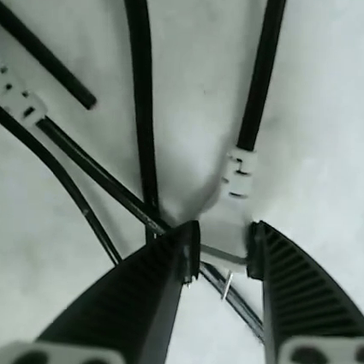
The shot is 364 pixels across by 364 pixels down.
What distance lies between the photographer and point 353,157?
10.4 cm

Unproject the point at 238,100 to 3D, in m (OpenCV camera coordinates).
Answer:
(0.015, -0.022, 0.101)

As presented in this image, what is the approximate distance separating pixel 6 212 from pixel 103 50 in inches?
2.61

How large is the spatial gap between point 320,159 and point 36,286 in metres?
0.111

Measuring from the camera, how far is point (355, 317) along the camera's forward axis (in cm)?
8.3

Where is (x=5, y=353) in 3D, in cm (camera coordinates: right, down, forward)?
(-3.2, 3.1, 7.4)

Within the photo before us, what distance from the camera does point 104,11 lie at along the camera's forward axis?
95 mm

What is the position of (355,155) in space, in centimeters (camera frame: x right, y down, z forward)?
(4.8, -0.7, 10.4)

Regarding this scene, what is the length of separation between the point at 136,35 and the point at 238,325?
10.8cm

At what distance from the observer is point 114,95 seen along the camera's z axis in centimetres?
10.6

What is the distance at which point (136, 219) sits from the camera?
0.127 m

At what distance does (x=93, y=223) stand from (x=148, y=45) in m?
0.059

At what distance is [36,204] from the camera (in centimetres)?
13.0

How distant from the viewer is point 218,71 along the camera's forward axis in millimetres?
98

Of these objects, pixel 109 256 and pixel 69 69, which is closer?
pixel 69 69

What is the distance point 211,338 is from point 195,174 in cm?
7.3

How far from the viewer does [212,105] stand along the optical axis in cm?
10.3

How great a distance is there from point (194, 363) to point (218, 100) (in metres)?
0.113

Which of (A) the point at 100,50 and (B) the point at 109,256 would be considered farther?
(B) the point at 109,256

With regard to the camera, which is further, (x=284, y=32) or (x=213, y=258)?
(x=213, y=258)

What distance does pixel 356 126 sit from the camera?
10.0 cm
